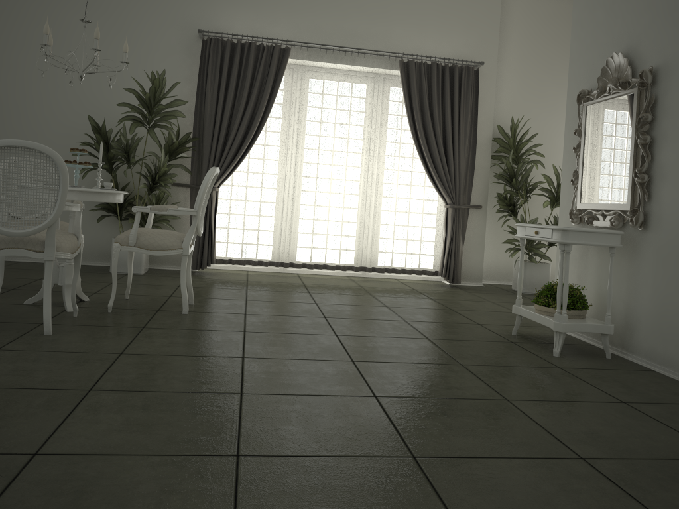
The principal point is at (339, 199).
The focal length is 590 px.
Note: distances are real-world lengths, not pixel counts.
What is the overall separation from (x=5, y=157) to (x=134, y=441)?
5.39m

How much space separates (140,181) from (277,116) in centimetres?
169

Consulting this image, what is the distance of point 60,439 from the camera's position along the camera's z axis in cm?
191

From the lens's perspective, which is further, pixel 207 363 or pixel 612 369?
pixel 612 369

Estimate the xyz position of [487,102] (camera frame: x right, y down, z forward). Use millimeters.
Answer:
(1795, -1178, 7121)

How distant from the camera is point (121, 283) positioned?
5.29m

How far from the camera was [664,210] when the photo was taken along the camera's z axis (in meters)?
3.49

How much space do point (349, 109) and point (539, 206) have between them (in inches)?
110

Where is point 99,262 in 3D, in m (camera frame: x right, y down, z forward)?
(-2.65, 0.69, 6.44)

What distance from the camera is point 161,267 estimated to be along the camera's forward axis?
654 cm

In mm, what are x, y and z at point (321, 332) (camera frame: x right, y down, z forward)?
(-115, 872, 3830)

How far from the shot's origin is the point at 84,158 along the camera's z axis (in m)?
6.43

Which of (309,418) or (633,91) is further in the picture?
(633,91)

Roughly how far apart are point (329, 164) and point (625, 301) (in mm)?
3716

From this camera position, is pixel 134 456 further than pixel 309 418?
No

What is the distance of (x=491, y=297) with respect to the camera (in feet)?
20.2

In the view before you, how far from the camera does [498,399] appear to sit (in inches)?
105

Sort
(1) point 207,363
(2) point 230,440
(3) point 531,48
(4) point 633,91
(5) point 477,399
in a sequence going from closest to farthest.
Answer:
(2) point 230,440 → (5) point 477,399 → (1) point 207,363 → (4) point 633,91 → (3) point 531,48

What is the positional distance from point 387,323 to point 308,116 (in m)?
3.14

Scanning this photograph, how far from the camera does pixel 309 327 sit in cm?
395

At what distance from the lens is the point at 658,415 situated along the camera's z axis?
103 inches

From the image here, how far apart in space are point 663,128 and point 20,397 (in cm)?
365

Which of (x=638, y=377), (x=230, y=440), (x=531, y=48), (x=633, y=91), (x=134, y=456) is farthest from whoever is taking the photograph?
(x=531, y=48)
